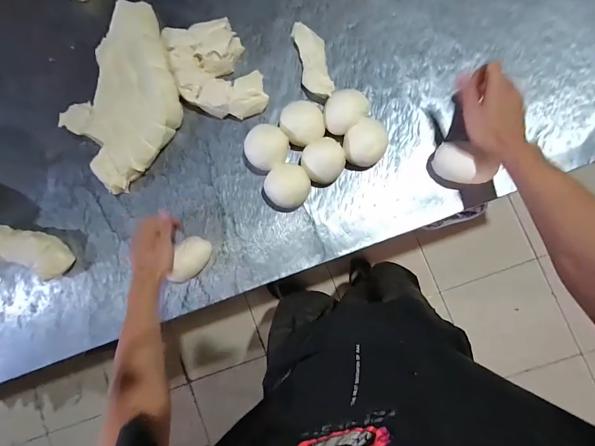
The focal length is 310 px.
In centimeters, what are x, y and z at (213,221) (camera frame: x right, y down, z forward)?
(-16.2, -0.2, 60.3)

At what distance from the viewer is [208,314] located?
4.889ft

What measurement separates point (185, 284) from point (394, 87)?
532 millimetres

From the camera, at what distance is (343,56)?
1.893 feet

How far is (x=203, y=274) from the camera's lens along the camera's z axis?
59.6cm

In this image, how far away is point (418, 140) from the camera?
54.8 centimetres

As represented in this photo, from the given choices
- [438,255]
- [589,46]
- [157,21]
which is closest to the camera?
[589,46]

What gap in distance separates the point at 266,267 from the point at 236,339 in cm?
105.8

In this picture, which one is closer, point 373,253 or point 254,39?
point 254,39

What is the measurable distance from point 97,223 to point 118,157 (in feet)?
0.49

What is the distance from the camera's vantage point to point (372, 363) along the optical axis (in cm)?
35.3

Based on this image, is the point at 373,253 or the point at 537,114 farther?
the point at 373,253

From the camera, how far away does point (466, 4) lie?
544 mm

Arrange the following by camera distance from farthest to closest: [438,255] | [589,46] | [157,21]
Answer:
[438,255] > [157,21] > [589,46]

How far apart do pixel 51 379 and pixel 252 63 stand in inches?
80.12

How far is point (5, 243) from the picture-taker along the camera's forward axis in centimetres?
61.1

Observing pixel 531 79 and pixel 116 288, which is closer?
pixel 531 79

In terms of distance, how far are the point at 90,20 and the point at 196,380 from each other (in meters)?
1.44

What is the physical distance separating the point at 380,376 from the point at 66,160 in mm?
712

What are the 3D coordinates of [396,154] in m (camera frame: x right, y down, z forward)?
(0.175, -0.121, 0.552)

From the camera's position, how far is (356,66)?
1.880 feet

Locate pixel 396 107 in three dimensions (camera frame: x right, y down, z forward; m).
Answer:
(0.175, -0.203, 0.554)

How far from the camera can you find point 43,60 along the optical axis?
0.67 m
